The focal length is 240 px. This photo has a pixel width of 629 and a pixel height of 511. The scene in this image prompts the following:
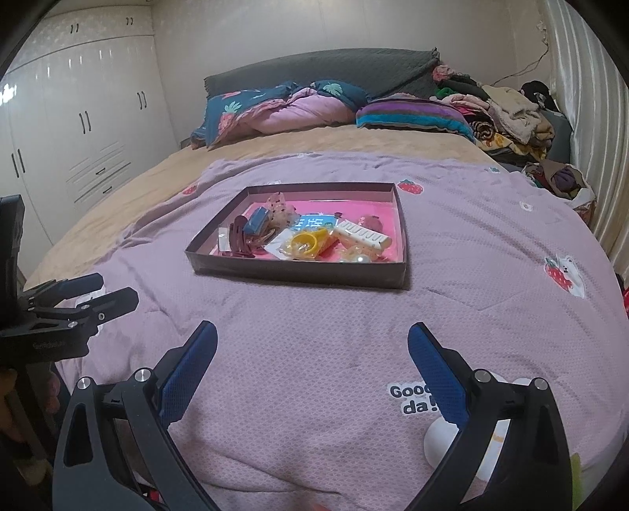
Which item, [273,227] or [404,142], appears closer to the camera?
[273,227]

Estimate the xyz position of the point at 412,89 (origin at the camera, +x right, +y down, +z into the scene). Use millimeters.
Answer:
(820, -1382, 1500)

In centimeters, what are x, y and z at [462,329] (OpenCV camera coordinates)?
(15.4, 7.2, 20.4)

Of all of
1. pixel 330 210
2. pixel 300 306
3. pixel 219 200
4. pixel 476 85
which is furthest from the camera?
pixel 476 85

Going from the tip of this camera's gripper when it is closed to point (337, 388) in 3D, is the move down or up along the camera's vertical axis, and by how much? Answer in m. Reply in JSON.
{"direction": "down", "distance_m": 0.077}

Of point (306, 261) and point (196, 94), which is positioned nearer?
point (306, 261)

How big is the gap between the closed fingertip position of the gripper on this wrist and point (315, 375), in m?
0.099

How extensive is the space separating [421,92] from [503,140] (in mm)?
809

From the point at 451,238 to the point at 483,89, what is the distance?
1899 mm

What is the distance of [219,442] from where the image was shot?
15.2cm

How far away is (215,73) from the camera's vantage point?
1.833 meters

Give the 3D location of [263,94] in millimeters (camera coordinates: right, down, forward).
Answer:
(-285, -958, 1162)

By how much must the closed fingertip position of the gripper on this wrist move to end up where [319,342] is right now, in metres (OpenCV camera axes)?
(0.006, 0.046, 0.098)

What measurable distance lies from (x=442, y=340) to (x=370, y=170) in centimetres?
46.7

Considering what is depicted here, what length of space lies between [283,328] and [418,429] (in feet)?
0.549

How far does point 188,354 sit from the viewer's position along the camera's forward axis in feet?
0.266

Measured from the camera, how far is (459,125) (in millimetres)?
921

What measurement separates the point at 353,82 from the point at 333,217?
72.37 inches

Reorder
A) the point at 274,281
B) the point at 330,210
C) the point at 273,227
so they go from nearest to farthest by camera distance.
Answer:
1. the point at 274,281
2. the point at 273,227
3. the point at 330,210

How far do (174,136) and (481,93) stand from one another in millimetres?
3207

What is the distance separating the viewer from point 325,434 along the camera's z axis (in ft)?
0.511

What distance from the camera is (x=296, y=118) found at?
46.42 inches

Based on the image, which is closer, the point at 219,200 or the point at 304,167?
the point at 219,200

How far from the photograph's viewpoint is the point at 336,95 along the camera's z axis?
3.657ft

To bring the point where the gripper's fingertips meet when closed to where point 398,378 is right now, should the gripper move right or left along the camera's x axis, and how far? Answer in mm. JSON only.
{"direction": "right", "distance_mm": 75}

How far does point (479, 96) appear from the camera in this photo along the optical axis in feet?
3.660

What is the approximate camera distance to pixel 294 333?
9.40 inches
